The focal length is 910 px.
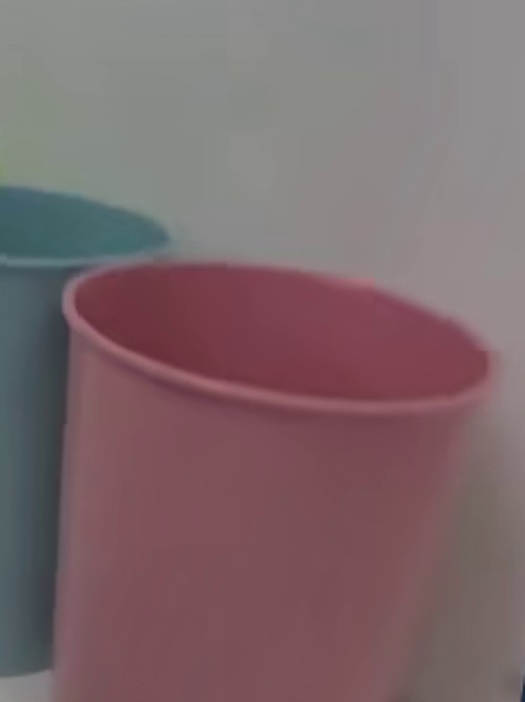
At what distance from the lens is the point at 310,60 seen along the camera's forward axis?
0.443 meters

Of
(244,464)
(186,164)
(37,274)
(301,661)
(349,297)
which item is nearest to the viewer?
(244,464)

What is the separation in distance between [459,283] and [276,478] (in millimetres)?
173

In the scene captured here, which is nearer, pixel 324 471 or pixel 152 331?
pixel 324 471

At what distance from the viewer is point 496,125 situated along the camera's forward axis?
0.396m

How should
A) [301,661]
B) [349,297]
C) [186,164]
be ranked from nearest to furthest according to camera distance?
[301,661] < [349,297] < [186,164]

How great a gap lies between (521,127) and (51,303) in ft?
0.681

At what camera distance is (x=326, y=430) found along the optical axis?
275 mm

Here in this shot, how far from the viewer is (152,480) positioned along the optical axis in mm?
292

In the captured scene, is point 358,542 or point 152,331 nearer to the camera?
point 358,542

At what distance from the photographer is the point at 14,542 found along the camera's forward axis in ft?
1.359

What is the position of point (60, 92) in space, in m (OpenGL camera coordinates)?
(-0.121, 0.154, -0.545)

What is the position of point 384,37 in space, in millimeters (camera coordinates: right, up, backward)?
(53, 138, -419)

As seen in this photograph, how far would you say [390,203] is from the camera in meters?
0.430

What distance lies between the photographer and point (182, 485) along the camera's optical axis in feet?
0.945

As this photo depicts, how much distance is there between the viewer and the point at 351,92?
0.433 meters

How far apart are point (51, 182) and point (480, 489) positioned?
32.0 centimetres

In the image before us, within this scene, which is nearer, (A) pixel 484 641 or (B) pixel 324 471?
(B) pixel 324 471

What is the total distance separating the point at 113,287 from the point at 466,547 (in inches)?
8.21

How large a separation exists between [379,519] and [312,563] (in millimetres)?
26

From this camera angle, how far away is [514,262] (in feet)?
1.314

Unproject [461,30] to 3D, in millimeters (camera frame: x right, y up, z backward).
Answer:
(83, 133, -399)
